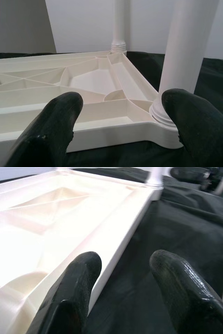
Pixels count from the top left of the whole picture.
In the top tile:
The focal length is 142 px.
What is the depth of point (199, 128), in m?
0.065
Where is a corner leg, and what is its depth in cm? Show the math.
Pixel: (182, 52)
Endpoints: (165, 56), (200, 66)
Size in pixels = sqrt((200 - 165)^2 + (66 - 56)^2) = 36 px
Actual size ≈ 3.6 cm
Depth = focal length * actual size / size in pixels = 142 * 3.6 / 36 = 14.2 cm
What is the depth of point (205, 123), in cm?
6.3
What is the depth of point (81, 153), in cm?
16.8
